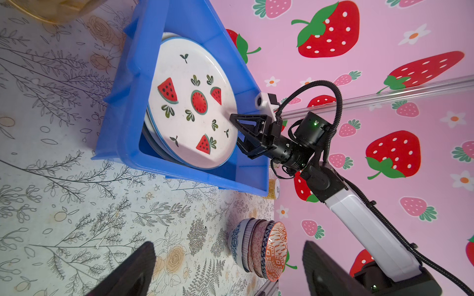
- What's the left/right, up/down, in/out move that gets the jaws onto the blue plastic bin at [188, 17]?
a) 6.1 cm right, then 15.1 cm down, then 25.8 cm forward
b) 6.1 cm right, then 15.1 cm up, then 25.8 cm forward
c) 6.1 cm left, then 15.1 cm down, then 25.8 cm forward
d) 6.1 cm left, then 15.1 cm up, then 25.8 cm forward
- d
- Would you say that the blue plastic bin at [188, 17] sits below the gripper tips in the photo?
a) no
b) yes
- a
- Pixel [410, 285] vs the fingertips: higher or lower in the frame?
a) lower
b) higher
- a
